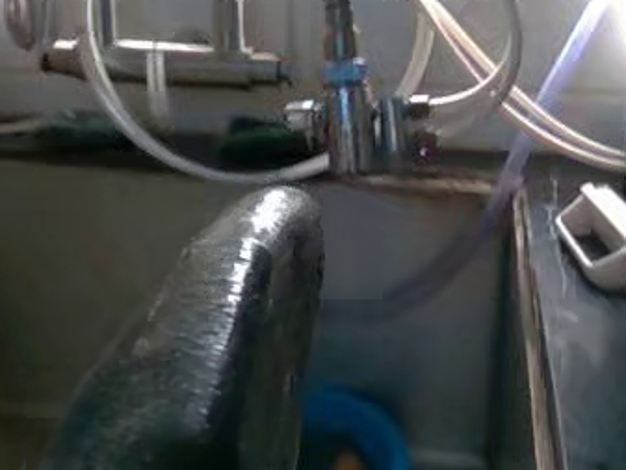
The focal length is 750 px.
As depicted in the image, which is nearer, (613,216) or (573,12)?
(613,216)

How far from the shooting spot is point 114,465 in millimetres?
55

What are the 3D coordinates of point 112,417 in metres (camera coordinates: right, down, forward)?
(-0.015, 0.014, 0.059)

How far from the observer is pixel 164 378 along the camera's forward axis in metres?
0.060

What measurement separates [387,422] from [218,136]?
23.4cm

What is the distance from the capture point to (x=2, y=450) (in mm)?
587

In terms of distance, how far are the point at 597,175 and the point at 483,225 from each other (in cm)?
7.9

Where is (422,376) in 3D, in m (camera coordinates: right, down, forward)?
(0.079, 0.100, 0.532)

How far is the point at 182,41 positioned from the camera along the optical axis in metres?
0.563

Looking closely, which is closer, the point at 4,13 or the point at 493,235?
the point at 493,235

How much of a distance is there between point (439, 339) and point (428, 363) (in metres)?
0.021

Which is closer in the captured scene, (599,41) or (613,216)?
(613,216)

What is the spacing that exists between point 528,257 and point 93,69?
32.5cm

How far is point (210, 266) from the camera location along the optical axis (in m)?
0.072

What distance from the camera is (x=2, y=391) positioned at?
24.63 inches

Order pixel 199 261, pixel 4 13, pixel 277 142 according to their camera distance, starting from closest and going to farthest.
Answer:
pixel 199 261 < pixel 277 142 < pixel 4 13

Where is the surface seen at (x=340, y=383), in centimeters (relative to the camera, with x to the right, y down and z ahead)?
(2.1, 10.8, 54.9)

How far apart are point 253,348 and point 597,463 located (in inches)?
6.86

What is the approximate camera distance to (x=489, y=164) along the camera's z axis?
507 mm

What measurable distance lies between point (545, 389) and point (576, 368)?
1.4cm

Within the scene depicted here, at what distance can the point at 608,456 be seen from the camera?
0.209 meters

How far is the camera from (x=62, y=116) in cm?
56.6

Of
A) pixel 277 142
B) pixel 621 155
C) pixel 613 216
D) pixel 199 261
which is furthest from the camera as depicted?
pixel 277 142
